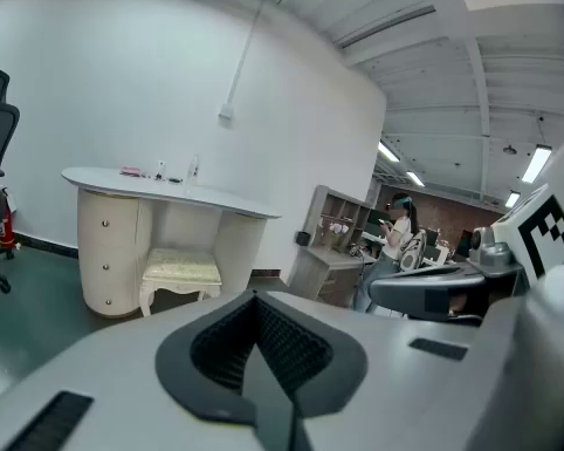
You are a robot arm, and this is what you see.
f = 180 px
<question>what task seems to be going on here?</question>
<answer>it's not clear, but the gripper isn't holding anything and seems to be facing a dressing table across the room.</answer>
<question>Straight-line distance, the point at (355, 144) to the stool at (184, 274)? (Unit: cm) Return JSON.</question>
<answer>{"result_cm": 202.8}</answer>
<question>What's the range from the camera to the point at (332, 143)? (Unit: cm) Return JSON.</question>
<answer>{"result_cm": 164.4}</answer>
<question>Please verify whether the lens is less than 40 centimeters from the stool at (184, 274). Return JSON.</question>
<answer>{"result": false}</answer>
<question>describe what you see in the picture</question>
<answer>a wide-angle view past a grey and black gripper shows a white-walled room with a curved vanity table, a cushioned stool, and a person with something over their eyes standing by some equipment on the right.</answer>
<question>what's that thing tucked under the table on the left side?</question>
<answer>it's a small cream stool with a padded seat and curved legs.</answer>
